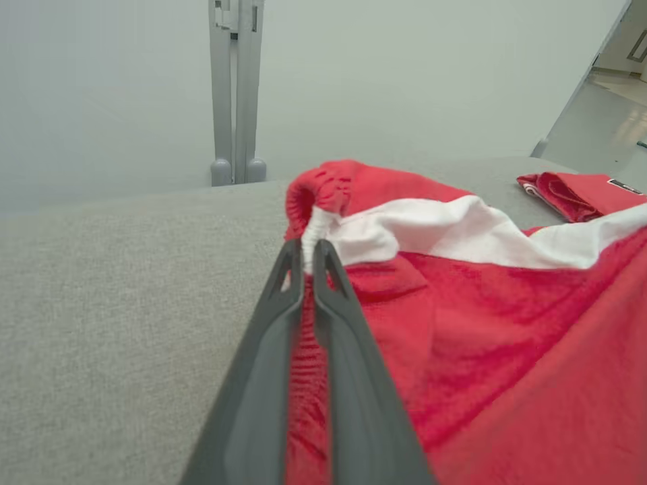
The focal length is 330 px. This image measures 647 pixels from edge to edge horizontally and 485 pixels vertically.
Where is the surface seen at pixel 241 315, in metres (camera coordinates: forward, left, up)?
(0.221, 0.056, -0.050)

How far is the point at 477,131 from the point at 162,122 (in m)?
0.775

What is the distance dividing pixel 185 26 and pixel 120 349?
18.99 inches

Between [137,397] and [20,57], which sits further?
[20,57]

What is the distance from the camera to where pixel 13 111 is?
428mm

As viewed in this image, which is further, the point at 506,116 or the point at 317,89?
the point at 506,116

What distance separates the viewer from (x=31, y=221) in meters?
0.257

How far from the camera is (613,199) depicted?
407mm

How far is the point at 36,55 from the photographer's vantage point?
400 mm

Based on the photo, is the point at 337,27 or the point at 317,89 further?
the point at 317,89

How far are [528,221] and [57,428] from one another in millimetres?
448

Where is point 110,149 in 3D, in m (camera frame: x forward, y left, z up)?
(0.525, 0.365, 0.159)

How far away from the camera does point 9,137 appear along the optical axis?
44.5 cm

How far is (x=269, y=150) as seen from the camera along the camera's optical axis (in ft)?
2.146

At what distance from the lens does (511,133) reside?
951mm

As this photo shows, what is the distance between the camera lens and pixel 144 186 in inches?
23.40

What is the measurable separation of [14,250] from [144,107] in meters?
0.364
